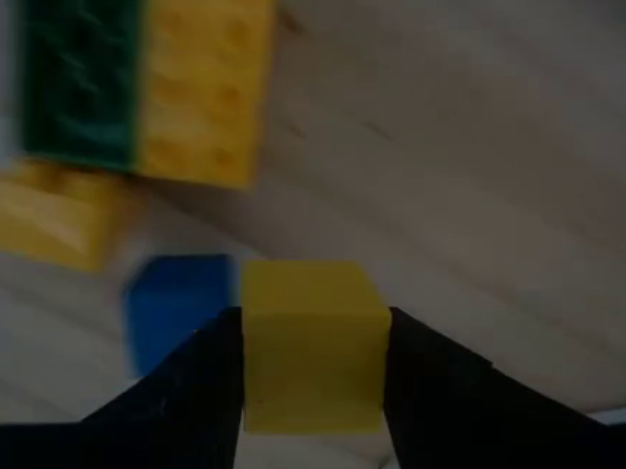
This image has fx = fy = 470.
[INFO] sensor-to-small yellow plastic cube near (310, 343) distance: 4 inches
[INFO] the blue cube near (174, 308) or the spot at pixel (265, 228) farther away: The spot at pixel (265, 228)
[INFO] the spot at pixel (377, 16) depth estimate: 6 inches
[INFO] distance from the small yellow plastic cube near (310, 343) to the blue cube near (174, 308): 2 inches
[INFO] lens-to-spot at pixel (348, 212) distance: 6 inches
[INFO] real distance the spot at pixel (79, 49) to the spot at pixel (91, 407): 5 inches
[INFO] the spot at pixel (48, 298)/the spot at pixel (82, 173) farther from lens: The spot at pixel (48, 298)
[INFO] the spot at pixel (79, 49) z distance from camera: 4 inches
